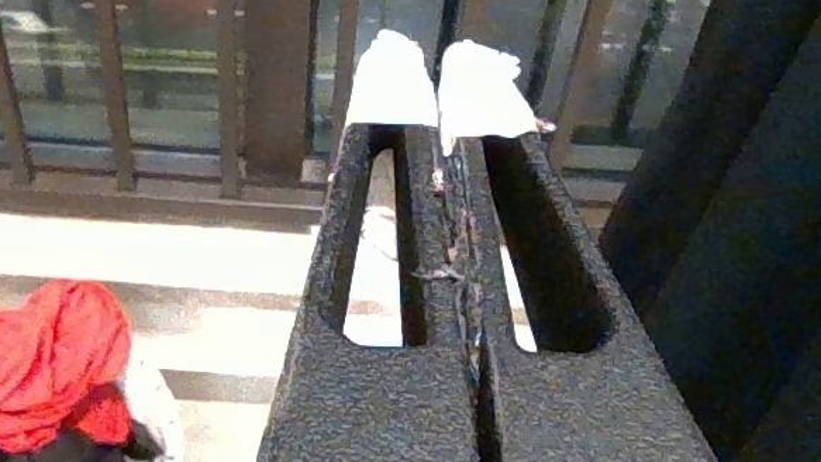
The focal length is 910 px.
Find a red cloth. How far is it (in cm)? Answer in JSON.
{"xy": [21, 365], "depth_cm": 87.5}
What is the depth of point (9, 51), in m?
1.07
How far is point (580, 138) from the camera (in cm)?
110.1
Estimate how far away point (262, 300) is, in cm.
111.9
